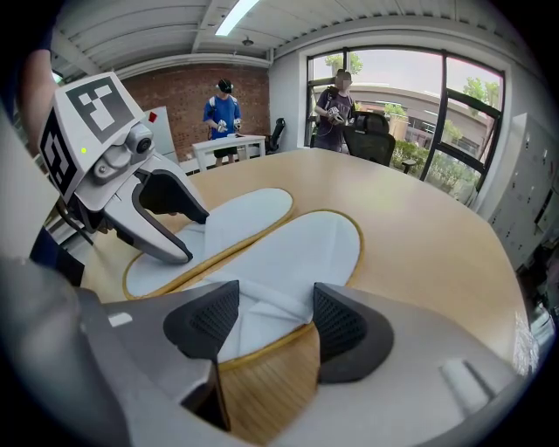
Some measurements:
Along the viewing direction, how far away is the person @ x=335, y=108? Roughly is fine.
110 cm
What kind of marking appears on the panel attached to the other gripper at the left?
Black and white square markers
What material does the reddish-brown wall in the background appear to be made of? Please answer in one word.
Brick
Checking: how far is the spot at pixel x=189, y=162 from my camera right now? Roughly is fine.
252 cm
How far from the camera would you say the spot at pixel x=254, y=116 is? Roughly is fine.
285 cm
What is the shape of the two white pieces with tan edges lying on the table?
They are elongated with rounded ends, resembling slipper soles.
